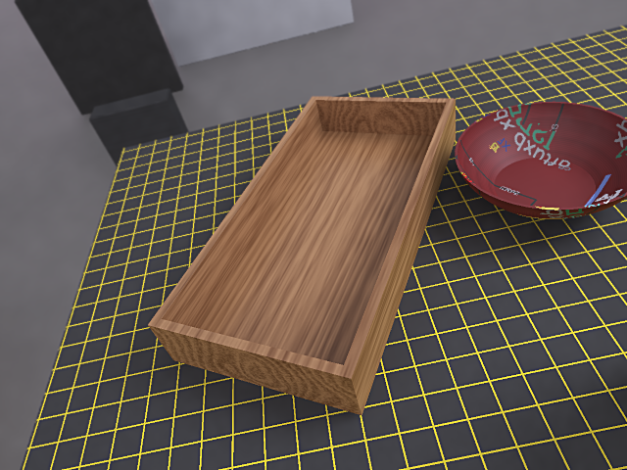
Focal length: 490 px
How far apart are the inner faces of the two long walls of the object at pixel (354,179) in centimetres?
8.6 centimetres
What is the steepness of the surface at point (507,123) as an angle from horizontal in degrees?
55 deg
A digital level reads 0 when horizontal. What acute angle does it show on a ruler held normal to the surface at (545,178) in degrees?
90 deg
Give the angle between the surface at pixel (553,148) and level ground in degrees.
40 deg
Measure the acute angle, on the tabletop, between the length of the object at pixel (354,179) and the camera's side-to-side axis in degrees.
68 deg
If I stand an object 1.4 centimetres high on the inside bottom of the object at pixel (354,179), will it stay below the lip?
yes
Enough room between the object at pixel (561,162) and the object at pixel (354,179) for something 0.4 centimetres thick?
yes
